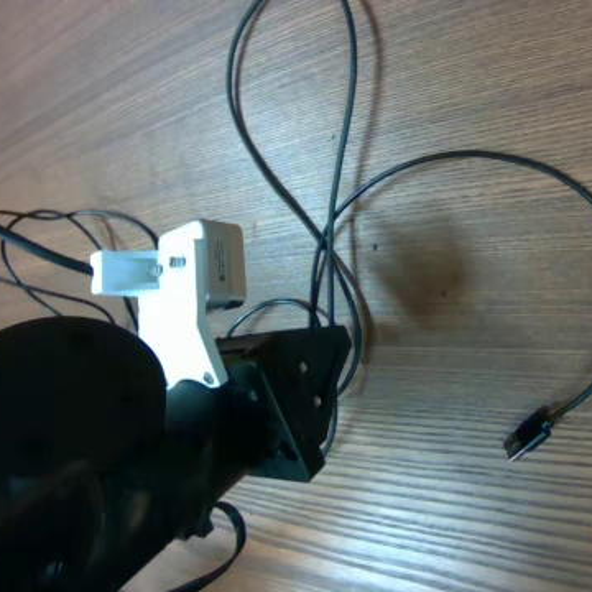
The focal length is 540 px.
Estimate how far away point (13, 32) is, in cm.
51.0
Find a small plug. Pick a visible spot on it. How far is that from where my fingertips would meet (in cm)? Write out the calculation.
Where the fingertips would meet: pixel (363, 490), depth ≈ 9.5 cm
Small plug: pixel (531, 433), depth ≈ 30.5 cm
Forward = object depth − fingertip depth = 30.5 − 9.5 = 21.0 cm
Right of the fingertips ≈ 9.6 cm
Down from the fingertips ≈ 4.5 cm
Straight-line distance = √(forward² + right² + down²) = √(21.0² + 9.6² + 4.5²) = 23.5 cm
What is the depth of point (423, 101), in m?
0.314
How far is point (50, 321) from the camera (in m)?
0.165
